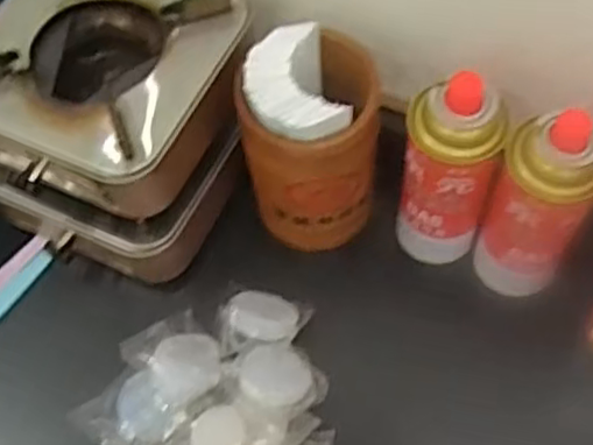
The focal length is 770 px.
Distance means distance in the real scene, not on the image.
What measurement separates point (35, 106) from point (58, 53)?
0.046 metres

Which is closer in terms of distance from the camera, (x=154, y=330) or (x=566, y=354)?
(x=154, y=330)

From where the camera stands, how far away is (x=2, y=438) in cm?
59.4

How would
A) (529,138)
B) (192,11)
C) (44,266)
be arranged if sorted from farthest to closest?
(44,266) > (192,11) > (529,138)

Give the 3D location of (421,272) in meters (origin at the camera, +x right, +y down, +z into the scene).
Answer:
(0.113, 0.045, 0.689)

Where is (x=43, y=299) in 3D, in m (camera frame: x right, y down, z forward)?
(-0.205, 0.063, 0.633)

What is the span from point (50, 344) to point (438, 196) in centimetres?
33.0

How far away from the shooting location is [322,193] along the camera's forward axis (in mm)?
537

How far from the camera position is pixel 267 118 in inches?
19.56

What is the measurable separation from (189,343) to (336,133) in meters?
0.200

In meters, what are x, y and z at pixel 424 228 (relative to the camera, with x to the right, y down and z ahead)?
(0.097, 0.005, 0.576)

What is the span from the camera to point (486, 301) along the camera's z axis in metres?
0.688

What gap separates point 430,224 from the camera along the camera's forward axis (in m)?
0.570

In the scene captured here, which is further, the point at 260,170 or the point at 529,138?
the point at 260,170

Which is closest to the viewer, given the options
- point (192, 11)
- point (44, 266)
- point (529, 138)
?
point (529, 138)

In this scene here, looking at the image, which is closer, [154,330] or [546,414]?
[154,330]

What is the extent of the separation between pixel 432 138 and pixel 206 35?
181 mm

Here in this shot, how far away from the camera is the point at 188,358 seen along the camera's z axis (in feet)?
1.880

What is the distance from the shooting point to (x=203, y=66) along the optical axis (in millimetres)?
550

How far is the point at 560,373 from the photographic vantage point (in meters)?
0.673

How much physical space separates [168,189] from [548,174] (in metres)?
0.262

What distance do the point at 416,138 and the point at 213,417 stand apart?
23.9 centimetres

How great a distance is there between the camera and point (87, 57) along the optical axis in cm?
56.7
